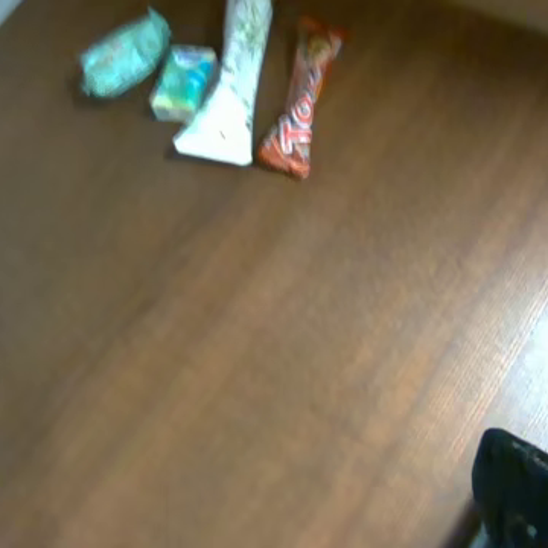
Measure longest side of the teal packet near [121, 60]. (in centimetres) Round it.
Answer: approximately 11 cm
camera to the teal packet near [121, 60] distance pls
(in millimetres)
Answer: approximately 528 mm
